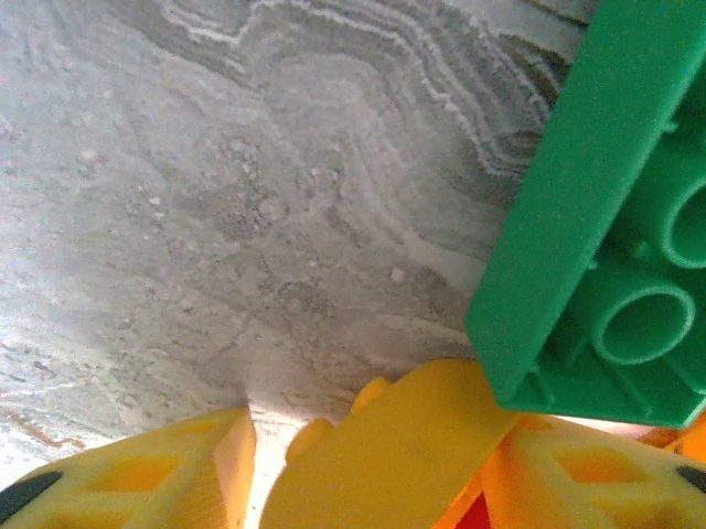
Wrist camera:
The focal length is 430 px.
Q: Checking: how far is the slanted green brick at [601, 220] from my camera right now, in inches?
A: The depth is 1.9 in.
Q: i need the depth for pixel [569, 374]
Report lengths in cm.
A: Somewhere near 6.4 cm.
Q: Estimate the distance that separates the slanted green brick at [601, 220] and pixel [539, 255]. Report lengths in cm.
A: roughly 1.1 cm
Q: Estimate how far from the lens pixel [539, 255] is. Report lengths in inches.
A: Depth: 2.3 in.
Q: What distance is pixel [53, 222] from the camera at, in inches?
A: The depth is 2.6 in.
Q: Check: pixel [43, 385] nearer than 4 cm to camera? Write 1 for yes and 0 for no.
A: 0
